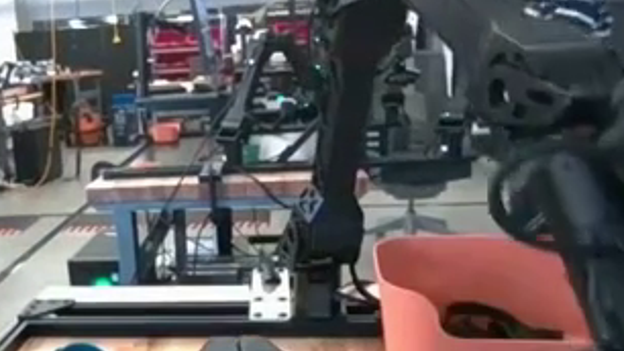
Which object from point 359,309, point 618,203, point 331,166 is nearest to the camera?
point 618,203

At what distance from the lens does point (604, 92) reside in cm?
40.5

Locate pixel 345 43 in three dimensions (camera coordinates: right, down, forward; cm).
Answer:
(2.7, -12.2, 66.0)

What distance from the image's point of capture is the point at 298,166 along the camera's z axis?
1.906 m

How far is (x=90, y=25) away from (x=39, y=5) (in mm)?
456

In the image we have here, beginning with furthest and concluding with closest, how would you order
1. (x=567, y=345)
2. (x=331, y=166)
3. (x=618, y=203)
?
(x=331, y=166), (x=567, y=345), (x=618, y=203)

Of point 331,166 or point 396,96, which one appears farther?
point 396,96

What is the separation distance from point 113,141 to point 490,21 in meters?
5.455

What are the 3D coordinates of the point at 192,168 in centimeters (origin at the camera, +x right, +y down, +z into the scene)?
(-35.9, -2.2, 196.1)

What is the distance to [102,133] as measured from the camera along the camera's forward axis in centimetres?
557.5

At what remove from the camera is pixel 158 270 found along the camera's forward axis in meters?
2.165

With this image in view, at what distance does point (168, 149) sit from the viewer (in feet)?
7.654

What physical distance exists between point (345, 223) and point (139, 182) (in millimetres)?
1206

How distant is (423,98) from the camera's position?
230.7 centimetres

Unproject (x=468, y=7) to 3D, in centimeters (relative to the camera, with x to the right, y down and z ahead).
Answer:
(10.1, -11.2, 49.2)

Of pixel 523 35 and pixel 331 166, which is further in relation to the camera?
pixel 331 166

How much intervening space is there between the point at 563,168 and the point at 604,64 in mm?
72

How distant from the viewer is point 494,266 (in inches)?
30.15

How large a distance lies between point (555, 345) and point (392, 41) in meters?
0.309

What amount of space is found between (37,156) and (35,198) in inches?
16.09

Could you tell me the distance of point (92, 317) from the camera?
0.798 m

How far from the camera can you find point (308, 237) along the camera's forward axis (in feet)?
2.480

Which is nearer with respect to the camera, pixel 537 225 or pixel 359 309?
pixel 537 225
